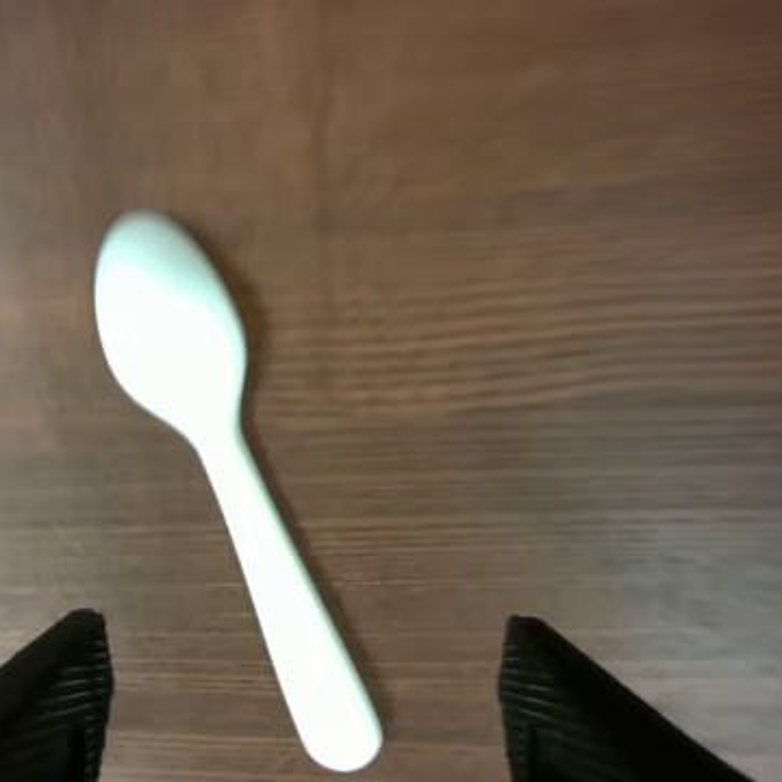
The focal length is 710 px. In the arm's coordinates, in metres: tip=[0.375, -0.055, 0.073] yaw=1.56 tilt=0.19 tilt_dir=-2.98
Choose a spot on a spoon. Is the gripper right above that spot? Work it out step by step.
Spoon: pixel (168, 316)
Spot straight below the gripper: (317, 441)
Offset right in the picture ≈ -0.036 m
Offset up in the picture ≈ 0.032 m
Picture right, in the arm's axes = (cos(yaw), sin(yaw)) = (cos(1.56), sin(1.56)) = (0.011, 1.000)
Picture up, in the arm's axes = (-sin(yaw), cos(yaw)) = (-1.000, 0.011)
Move = offset right × picture right + offset up × picture up = -0.036 × (0.011, 1.000) + 0.032 × (-1.000, 0.011) = (-0.032, -0.036) m
Target = tip + move = (0.375, -0.055) + (-0.032, -0.036) = (0.343, -0.091) m
Length of the move = √((-0.032)² + (-0.036)²) = 0.048 m
Lined up (within 0.02 m)? 0.048 ≥ 0.02, so no
